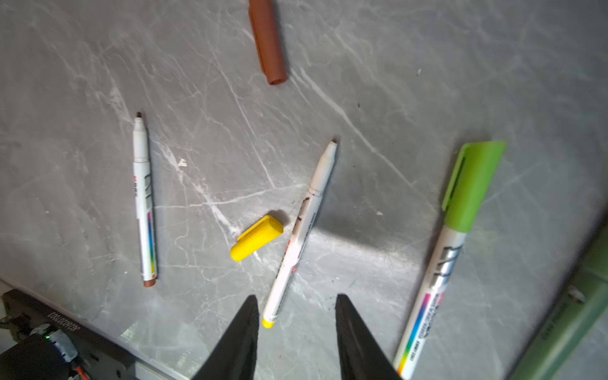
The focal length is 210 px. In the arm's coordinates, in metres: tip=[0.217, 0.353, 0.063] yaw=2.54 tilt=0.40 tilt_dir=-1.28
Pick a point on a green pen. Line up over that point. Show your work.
Green pen: at (549, 346)
Spot straight below the gripper: (317, 251)
Gap right in the picture ≈ 0.119 m
Gap up in the picture ≈ -0.026 m
Picture right, in the arm's axes = (cos(yaw), sin(yaw)) = (cos(2.54), sin(2.54)) = (-0.824, 0.566)
Picture up, in the arm's axes = (-sin(yaw), cos(yaw)) = (-0.566, -0.824)
Move = gap right * picture right + gap up * picture up = 0.119 * (-0.824, 0.566) + (-0.026) * (-0.566, -0.824) = (-0.083, 0.089) m
Goal = tip + move = (0.217, 0.353) + (-0.083, 0.089) = (0.134, 0.442) m
Length of the move = sqrt((-0.083)^2 + 0.089^2) = 0.122 m
Lined up before the move (within 0.02 m)? 0.122 >= 0.02, so no
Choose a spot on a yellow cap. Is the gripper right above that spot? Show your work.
Yellow cap: at (264, 231)
Spot straight below the gripper: (317, 251)
Gap right in the picture ≈ -0.030 m
Gap up in the picture ≈ 0.014 m
Picture right, in the arm's axes = (cos(yaw), sin(yaw)) = (cos(2.54), sin(2.54)) = (-0.824, 0.566)
Picture up, in the arm's axes = (-sin(yaw), cos(yaw)) = (-0.566, -0.824)
Move = gap right * picture right + gap up * picture up = -0.030 * (-0.824, 0.566) + 0.014 * (-0.566, -0.824) = (0.017, -0.029) m
Goal = tip + move = (0.217, 0.353) + (0.017, -0.029) = (0.234, 0.324) m
Length of the move = sqrt(0.017^2 + (-0.029)^2) = 0.034 m
Lined up (within 0.02 m)? 0.034 >= 0.02, so no
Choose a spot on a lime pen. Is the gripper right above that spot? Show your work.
Lime pen: at (480, 156)
Spot straight below the gripper: (317, 251)
Gap right in the picture ≈ 0.075 m
Gap up in the picture ≈ 0.060 m
Picture right, in the arm's axes = (cos(yaw), sin(yaw)) = (cos(2.54), sin(2.54)) = (-0.824, 0.566)
Picture up, in the arm's axes = (-sin(yaw), cos(yaw)) = (-0.566, -0.824)
Move = gap right * picture right + gap up * picture up = 0.075 * (-0.824, 0.566) + 0.060 * (-0.566, -0.824) = (-0.096, -0.007) m
Goal = tip + move = (0.217, 0.353) + (-0.096, -0.007) = (0.121, 0.346) m
Length of the move = sqrt((-0.096)^2 + (-0.007)^2) = 0.096 m
Lined up (within 0.02 m)? 0.096 >= 0.02, so no
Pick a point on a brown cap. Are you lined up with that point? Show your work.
Brown cap: at (262, 20)
Spot straight below the gripper: (317, 251)
Gap right in the picture ≈ -0.027 m
Gap up in the picture ≈ 0.122 m
Picture right, in the arm's axes = (cos(yaw), sin(yaw)) = (cos(2.54), sin(2.54)) = (-0.824, 0.566)
Picture up, in the arm's axes = (-sin(yaw), cos(yaw)) = (-0.566, -0.824)
Move = gap right * picture right + gap up * picture up = -0.027 * (-0.824, 0.566) + 0.122 * (-0.566, -0.824) = (-0.047, -0.116) m
Goal = tip + move = (0.217, 0.353) + (-0.047, -0.116) = (0.170, 0.237) m
Length of the move = sqrt((-0.047)^2 + (-0.116)^2) = 0.125 m
Lined up (within 0.02 m)? 0.125 >= 0.02, so no
